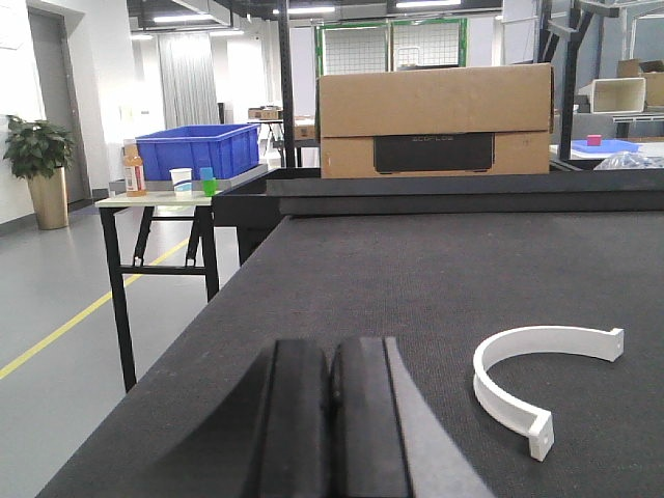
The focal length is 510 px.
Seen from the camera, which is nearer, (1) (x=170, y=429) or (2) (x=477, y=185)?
(1) (x=170, y=429)

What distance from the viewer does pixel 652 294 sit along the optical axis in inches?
23.20

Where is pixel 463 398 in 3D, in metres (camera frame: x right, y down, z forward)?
(0.113, 0.136, 0.407)

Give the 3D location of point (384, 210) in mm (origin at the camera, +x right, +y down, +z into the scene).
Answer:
(125, -32, 1001)

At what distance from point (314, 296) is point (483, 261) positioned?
0.259m

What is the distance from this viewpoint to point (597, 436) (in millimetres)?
358

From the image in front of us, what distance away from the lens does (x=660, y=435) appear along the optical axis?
1.161 feet

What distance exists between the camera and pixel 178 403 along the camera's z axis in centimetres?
41.8

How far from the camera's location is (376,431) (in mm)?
79

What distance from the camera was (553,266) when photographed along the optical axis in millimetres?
695

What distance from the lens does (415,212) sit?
100.0 cm

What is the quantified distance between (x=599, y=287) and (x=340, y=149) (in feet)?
2.103

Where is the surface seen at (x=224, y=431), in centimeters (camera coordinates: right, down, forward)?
(-1.5, 3.2, 8.1)

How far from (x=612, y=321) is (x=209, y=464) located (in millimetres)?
559

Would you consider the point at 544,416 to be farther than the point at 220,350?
No

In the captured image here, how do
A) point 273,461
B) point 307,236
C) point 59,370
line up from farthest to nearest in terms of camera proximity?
point 59,370 > point 307,236 > point 273,461

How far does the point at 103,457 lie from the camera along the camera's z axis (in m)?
0.356

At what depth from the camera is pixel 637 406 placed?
0.389 metres

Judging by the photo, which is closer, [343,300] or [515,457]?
[515,457]

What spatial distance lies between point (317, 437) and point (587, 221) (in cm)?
95.2

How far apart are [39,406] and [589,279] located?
205.1 centimetres

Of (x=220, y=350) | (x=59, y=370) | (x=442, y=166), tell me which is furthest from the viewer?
(x=59, y=370)

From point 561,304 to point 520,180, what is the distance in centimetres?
44.6
